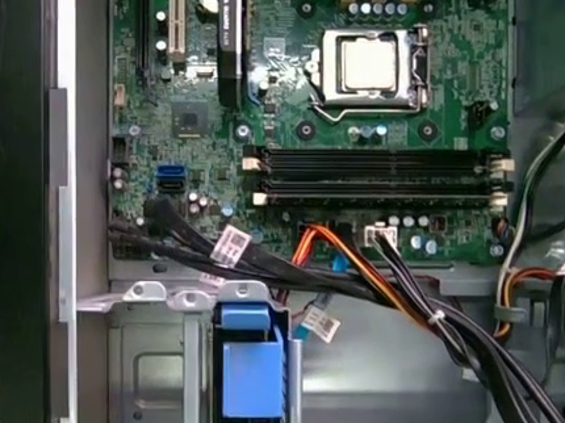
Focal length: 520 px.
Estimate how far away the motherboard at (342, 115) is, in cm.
32.1
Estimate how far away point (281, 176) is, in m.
0.313
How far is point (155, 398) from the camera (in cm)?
33.6
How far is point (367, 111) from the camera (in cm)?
31.3
